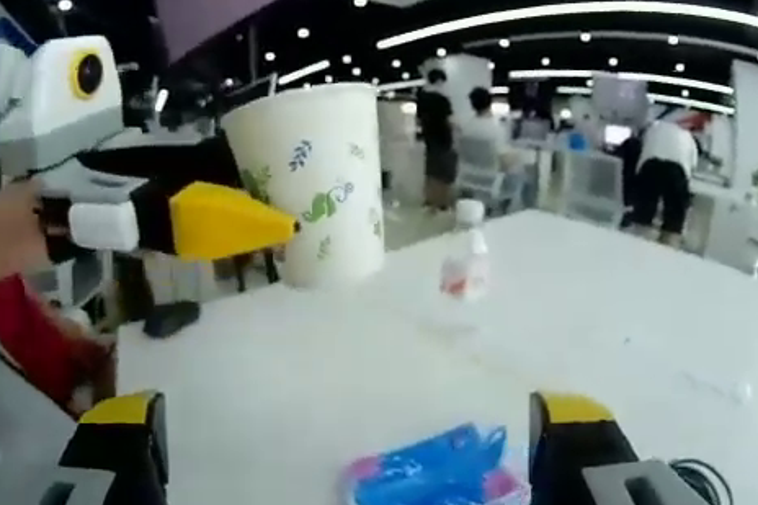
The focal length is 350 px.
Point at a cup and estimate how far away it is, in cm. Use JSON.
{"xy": [303, 146], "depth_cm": 12.9}
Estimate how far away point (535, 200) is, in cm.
324.4
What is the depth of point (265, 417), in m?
0.317
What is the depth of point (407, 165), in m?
4.938
